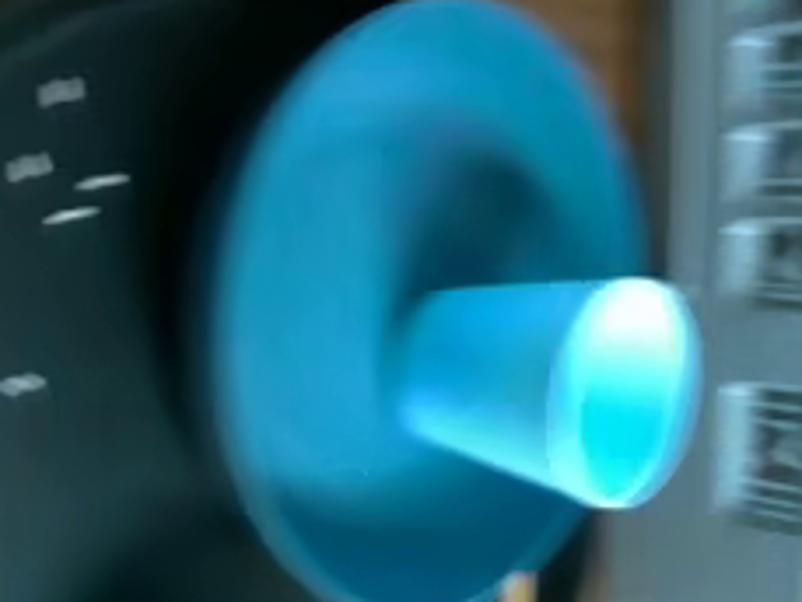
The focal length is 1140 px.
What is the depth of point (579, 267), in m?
0.446
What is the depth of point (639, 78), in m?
0.521
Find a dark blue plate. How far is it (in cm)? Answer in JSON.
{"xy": [439, 166], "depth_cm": 41.9}
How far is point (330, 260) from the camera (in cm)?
39.3
